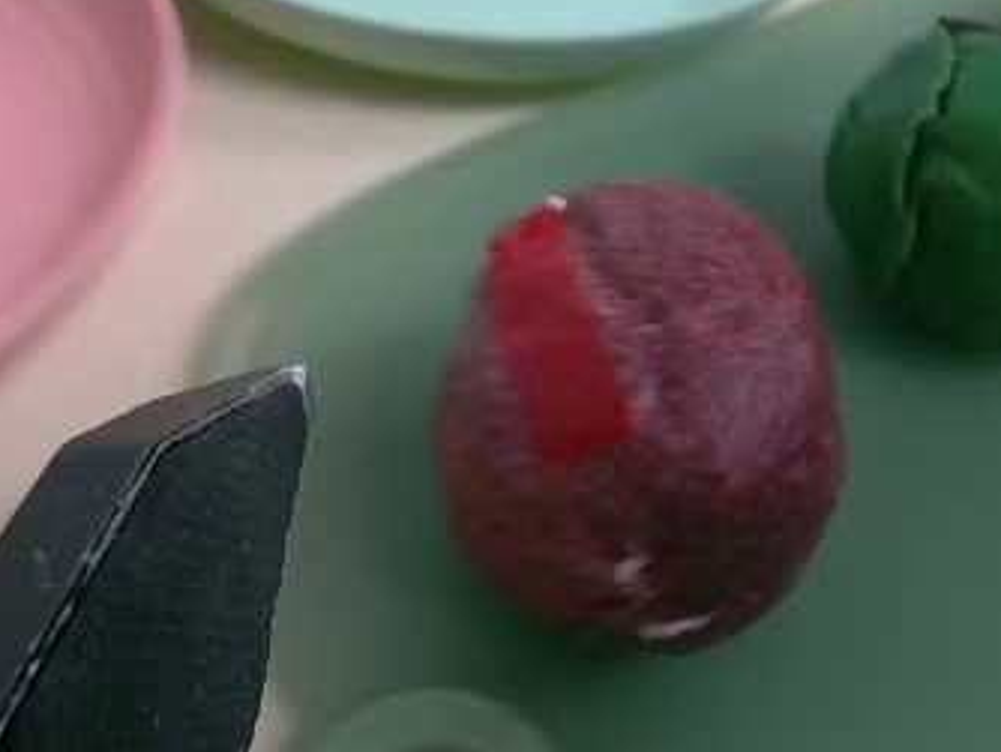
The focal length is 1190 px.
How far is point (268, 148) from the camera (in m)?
0.228
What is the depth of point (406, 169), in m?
0.230
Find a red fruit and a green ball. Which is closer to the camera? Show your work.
Red fruit: pixel (636, 426), depth ≈ 13.8 cm
Green ball: pixel (996, 181), depth ≈ 18.9 cm
Depths: 13.8 < 18.9
Answer: red fruit
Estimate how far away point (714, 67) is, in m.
0.270
